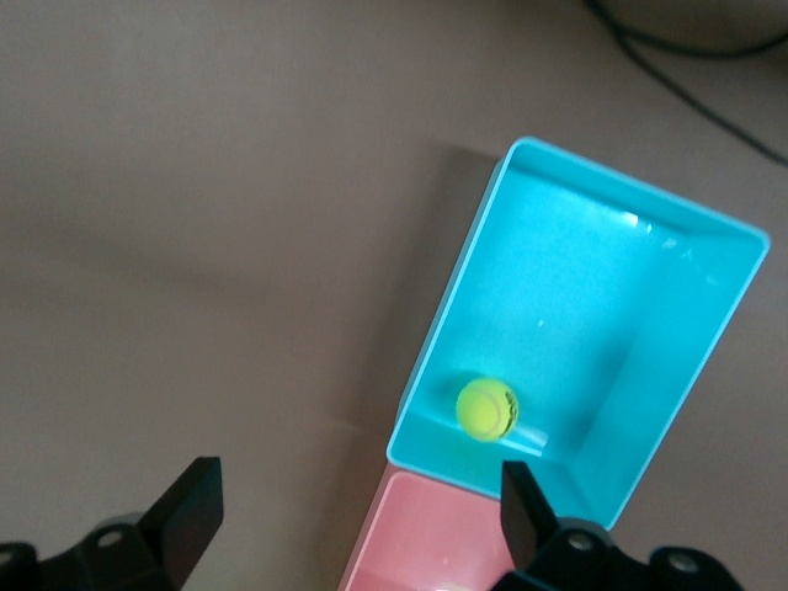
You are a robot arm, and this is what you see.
1. I'd like the distance from the camera to the blue bin. Measure in mm. Answer in a sentence.
It's about 515 mm away.
2. width of the tennis ball? Measure in mm. Answer in a sentence.
That'd be about 64 mm.
3. Tell me the distance between the blue bin at (x=597, y=286) and the tennis ball at (x=485, y=400). Measure in mm. Tell me briefly.
Roughly 174 mm in a straight line.
